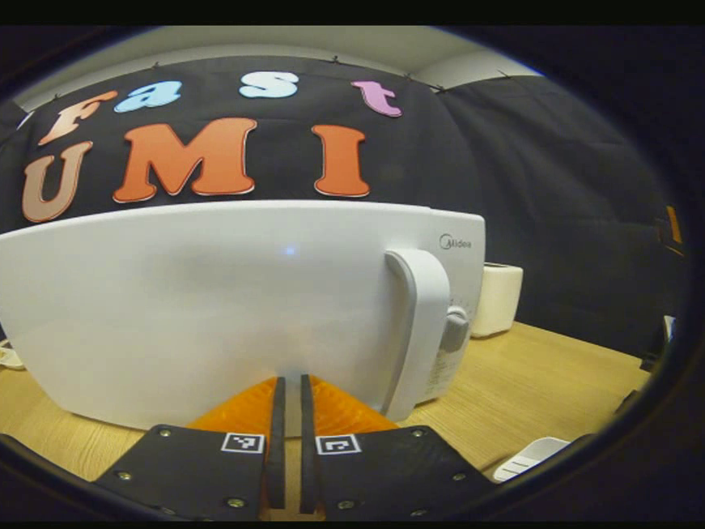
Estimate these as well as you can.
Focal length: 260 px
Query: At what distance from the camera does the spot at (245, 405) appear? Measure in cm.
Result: about 9.8 cm
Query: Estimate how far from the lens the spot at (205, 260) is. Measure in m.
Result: about 0.119 m
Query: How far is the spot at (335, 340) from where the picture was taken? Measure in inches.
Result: about 6.2 in
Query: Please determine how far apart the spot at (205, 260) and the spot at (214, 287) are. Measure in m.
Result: about 0.018 m
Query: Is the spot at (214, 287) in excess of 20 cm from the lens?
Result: no
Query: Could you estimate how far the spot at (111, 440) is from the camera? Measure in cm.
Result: about 9.4 cm
